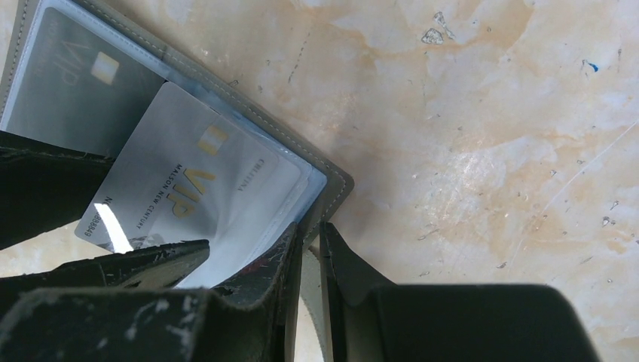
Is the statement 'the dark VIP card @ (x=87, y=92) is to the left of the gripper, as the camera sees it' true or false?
true
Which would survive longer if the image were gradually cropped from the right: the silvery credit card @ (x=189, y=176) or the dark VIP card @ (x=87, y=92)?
the dark VIP card
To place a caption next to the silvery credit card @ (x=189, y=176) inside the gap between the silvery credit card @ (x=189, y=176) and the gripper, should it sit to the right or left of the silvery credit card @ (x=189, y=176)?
right
